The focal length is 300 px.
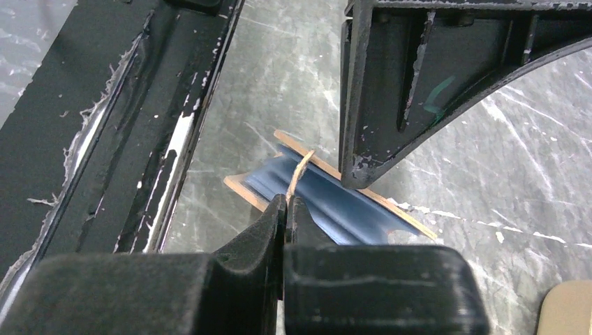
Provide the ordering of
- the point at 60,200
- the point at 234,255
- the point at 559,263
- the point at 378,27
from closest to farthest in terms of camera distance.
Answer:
the point at 234,255, the point at 378,27, the point at 60,200, the point at 559,263

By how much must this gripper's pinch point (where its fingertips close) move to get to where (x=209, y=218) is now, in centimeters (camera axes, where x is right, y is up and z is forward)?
(-5.8, -1.8, 6.3)

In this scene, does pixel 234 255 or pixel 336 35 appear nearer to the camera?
pixel 234 255

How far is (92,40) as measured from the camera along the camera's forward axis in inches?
9.24

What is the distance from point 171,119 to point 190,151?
30 millimetres

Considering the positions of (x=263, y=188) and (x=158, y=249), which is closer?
(x=158, y=249)

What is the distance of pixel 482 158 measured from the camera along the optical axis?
0.892 feet

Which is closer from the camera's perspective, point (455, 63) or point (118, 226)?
point (455, 63)

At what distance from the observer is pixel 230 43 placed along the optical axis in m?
0.26

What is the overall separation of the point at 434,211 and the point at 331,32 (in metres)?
0.19

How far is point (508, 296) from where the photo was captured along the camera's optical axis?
23.1cm

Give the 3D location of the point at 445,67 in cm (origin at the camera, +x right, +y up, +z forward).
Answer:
(5.8, 4.0, 12.1)

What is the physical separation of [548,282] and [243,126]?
275mm

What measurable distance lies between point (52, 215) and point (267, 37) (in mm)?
213

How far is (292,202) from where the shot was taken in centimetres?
13.1

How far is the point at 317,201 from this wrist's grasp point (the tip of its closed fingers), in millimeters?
83

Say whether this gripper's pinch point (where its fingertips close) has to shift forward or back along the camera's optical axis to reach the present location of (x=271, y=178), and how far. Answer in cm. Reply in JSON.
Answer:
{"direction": "forward", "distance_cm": 7.9}

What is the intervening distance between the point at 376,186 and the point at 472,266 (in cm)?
9.6

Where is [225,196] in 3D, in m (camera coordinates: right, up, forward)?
(-0.055, -0.022, 0.219)

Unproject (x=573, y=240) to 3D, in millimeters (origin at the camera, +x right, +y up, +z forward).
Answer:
(236, -64, 260)

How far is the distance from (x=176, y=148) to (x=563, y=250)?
0.33 meters

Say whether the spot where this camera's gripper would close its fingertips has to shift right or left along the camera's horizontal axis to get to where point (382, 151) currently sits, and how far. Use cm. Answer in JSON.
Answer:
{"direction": "right", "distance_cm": 4.3}

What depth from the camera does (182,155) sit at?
0.22m

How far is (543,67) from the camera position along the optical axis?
328 mm

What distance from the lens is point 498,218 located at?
254mm

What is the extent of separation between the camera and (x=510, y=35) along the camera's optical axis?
0.12 metres

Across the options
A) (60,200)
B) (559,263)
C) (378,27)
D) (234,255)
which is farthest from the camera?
(559,263)
